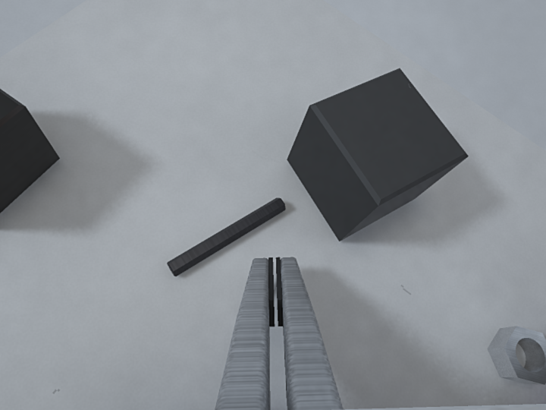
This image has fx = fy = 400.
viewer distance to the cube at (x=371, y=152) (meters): 0.138
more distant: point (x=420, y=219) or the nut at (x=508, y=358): point (x=420, y=219)
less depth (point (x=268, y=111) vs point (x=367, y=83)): point (x=367, y=83)
